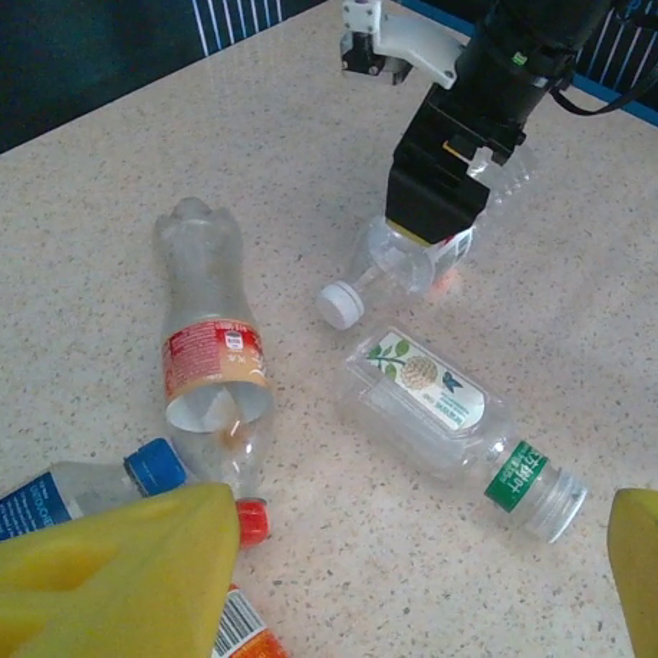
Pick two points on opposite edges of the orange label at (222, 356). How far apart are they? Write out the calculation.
Real size ≈ 5.7 cm
Opposite edges: (164, 365), (262, 350)
Apparent size = sqrt((262 - 164)^2 + (365 - 350)^2) = 99 px
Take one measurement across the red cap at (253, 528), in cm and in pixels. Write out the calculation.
Real size ≈ 2.4 cm
Opposite edges: (250, 499), (255, 545)
Apparent size = sqrt((255 - 250)^2 + (545 - 499)^2) = 46 px
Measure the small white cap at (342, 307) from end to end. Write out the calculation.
Real size ≈ 3.2 cm
Opposite edges: (323, 288), (356, 320)
Apparent size = sqrt((356 - 323)^2 + (320 - 288)^2) = 46 px
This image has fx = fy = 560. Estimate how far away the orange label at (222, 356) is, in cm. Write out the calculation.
Depth = focal length * real size / apparent size = 560 * 5.7 / 99 = 32.2 cm
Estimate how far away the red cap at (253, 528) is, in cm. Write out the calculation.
Depth = focal length * real size / apparent size = 560 * 2.4 / 46 = 29.2 cm
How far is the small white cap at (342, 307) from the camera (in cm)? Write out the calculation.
Depth = focal length * real size / apparent size = 560 * 3.2 / 46 = 39.0 cm
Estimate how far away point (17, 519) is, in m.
0.27
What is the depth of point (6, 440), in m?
0.35
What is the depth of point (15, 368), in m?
0.38
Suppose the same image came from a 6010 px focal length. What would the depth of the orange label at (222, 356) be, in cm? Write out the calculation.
Depth = focal length * real size / apparent size = 6010 * 5.7 / 99 = 346.0 cm
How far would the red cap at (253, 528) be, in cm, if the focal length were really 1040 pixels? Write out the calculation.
Depth = focal length * real size / apparent size = 1040 * 2.4 / 46 = 54.3 cm
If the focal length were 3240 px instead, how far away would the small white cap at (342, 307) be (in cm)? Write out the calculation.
Depth = focal length * real size / apparent size = 3240 * 3.2 / 46 = 225.4 cm
